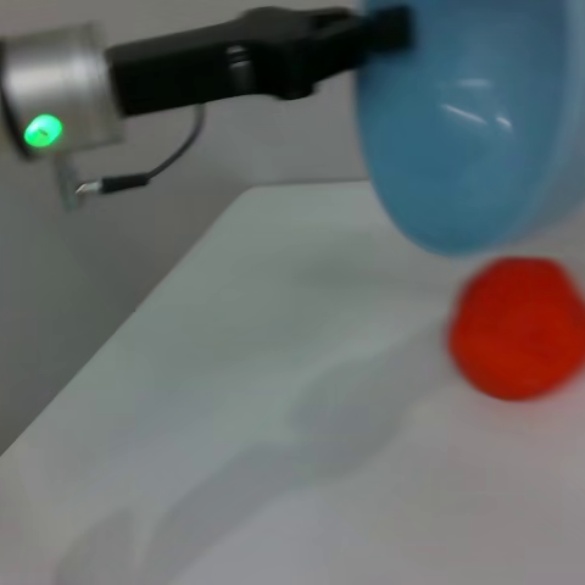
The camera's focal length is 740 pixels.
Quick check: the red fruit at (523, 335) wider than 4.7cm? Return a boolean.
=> True
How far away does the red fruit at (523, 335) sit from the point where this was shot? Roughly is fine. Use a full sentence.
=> The camera sees the red fruit at (523, 335) at a depth of 0.40m.
